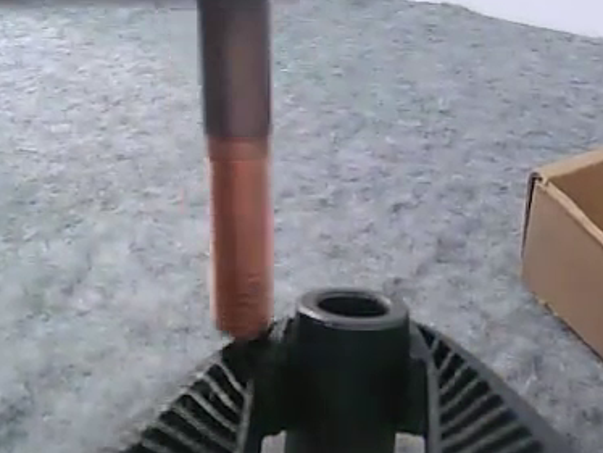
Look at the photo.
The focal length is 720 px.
Operator: Looking from the camera, how much further away is point (x=573, y=81) than point (x=186, y=273)? Tell me briefly.
Robot: About 4.0 inches further away.
Operator: What's the z-distance of the black sleeve seen at (x=342, y=439) from the camera? Tell me briefly.
Robot: Close to 4.4 inches.
Operator: distance camera point (x=558, y=294)
Tell me briefly.
Robot: 8.2 inches.
Operator: What is the distance between the camera and point (x=15, y=342)? Tell me briefly.
Robot: Approximately 9.3 inches.
Operator: Compute the depth of point (x=589, y=42) in camera coordinates. Tell me briefly.
Robot: It's roughly 15.8 inches from the lens.
Operator: Find the depth of point (x=328, y=395). Tell me briefly.
Robot: About 4.3 inches from the camera.
Operator: Find the real distance, not the image one, between point (x=328, y=395) and the black sleeve seen at (x=342, y=439). Tell me briefly.
Robot: Straight line: 0.3 inches.
Operator: I'd like the distance from the camera to point (x=366, y=353). Tell me briefly.
Robot: 4.2 inches from the camera.
